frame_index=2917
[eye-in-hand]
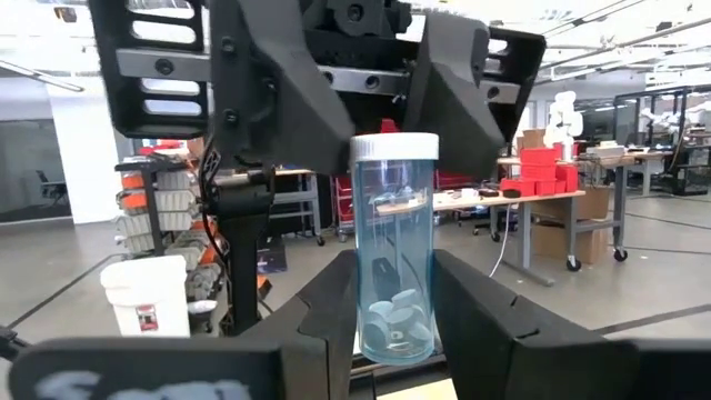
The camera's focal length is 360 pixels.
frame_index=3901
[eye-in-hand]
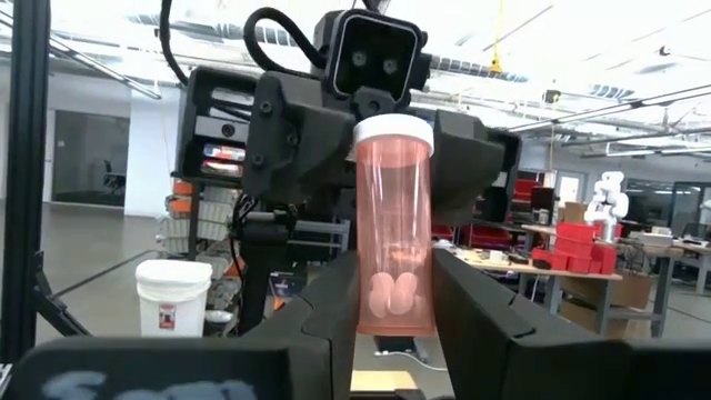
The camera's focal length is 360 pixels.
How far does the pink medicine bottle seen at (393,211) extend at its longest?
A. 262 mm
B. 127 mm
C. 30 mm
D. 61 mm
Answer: D
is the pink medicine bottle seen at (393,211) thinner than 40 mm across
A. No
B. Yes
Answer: B
